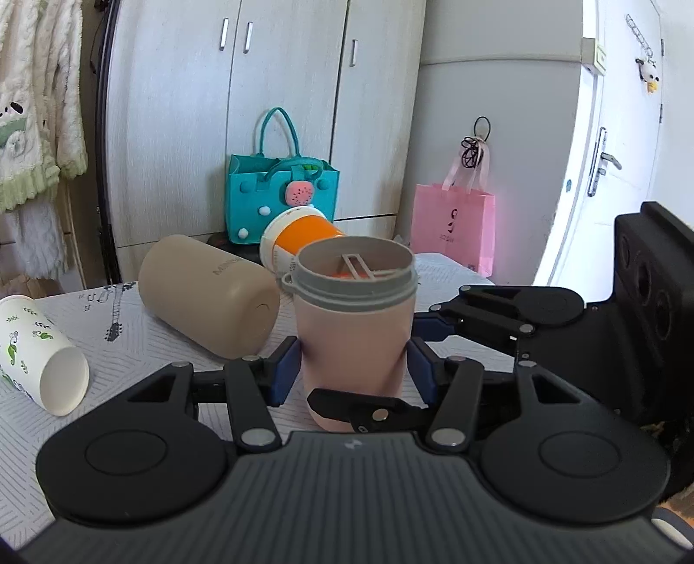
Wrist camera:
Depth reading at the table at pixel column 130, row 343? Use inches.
Somewhere near 8.6 inches.
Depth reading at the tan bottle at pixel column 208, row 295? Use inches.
Somewhere near 8.1 inches.
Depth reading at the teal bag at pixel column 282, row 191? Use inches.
Somewhere near 30.6 inches.
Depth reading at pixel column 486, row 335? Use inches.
Somewhere near 6.6 inches.
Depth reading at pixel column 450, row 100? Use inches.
Somewhere near 39.5 inches.
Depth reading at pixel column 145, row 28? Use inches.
Somewhere near 21.2 inches.
